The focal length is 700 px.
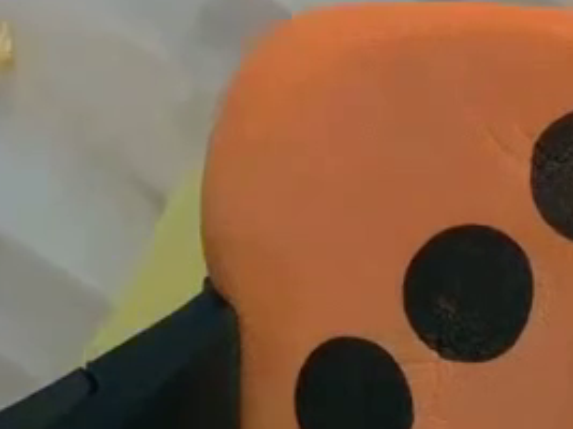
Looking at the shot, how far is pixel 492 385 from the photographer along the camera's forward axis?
0.089m

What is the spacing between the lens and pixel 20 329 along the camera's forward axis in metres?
0.306

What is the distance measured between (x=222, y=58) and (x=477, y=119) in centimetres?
20.2

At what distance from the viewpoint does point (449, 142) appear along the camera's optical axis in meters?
0.087

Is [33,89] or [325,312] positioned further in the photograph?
[33,89]

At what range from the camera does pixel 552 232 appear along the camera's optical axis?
85 mm

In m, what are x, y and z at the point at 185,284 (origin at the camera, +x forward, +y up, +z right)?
(0.285, -0.027, -0.037)

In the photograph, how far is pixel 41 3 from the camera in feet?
0.952

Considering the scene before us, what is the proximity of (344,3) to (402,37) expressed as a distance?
0.187 m

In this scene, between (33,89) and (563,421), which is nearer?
(563,421)

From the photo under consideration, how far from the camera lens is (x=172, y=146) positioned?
0.285 meters

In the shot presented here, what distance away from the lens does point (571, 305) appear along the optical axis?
86mm

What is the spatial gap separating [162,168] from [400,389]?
20.9cm

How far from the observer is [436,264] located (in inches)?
3.50

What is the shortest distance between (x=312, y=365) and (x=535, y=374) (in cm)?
2.9

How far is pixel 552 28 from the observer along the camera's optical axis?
0.275ft

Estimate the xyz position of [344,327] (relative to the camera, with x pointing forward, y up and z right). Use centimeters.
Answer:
(9.2, -1.5, 0.8)

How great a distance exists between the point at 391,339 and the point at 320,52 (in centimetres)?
3.8

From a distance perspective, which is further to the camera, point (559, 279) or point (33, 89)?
point (33, 89)

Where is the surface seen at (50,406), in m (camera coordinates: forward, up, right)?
(0.072, -0.018, -0.022)

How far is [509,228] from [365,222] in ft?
0.061
